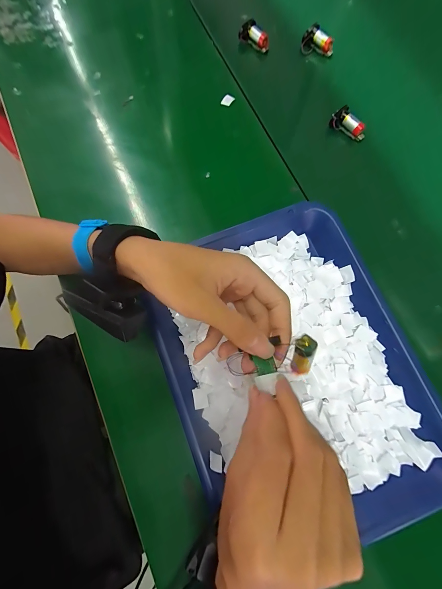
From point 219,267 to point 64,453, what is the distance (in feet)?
1.00

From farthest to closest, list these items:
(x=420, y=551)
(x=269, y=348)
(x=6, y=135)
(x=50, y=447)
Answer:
(x=6, y=135) → (x=420, y=551) → (x=50, y=447) → (x=269, y=348)

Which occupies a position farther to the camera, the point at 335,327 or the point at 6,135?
the point at 6,135

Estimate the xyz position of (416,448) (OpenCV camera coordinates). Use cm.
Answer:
(20.5, 16.2, 27.0)

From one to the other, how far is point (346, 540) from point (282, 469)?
0.167 feet

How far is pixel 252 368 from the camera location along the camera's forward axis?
19.9 cm

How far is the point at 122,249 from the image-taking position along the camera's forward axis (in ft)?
0.66

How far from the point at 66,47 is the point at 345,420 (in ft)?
2.19

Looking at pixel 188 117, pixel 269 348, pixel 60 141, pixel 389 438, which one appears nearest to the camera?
pixel 269 348

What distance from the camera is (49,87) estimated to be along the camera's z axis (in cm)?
41.3

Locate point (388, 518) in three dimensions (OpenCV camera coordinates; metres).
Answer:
(0.159, 0.213, 0.245)

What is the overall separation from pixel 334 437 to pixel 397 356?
11.0 cm

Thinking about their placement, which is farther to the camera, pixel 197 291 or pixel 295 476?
pixel 197 291

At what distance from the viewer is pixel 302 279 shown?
312 millimetres

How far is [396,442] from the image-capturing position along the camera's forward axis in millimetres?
274

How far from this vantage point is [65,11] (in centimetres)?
44.0

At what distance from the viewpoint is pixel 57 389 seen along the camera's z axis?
1.044 feet

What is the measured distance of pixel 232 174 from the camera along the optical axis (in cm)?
56.5

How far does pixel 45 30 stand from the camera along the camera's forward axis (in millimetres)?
418

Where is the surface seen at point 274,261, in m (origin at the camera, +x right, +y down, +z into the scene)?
(0.065, -0.040, 0.312)

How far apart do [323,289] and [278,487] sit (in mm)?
222

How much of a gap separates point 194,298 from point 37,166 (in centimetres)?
61.6
